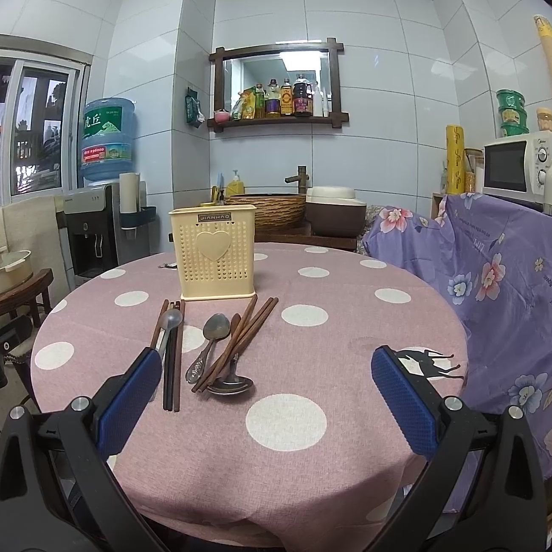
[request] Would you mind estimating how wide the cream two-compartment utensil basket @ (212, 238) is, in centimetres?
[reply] 13.0 centimetres
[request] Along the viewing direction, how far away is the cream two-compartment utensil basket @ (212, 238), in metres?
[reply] 0.414 metres
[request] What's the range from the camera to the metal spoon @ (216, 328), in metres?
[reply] 0.334 metres
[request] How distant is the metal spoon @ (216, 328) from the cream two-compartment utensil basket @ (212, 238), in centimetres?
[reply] 15.4 centimetres
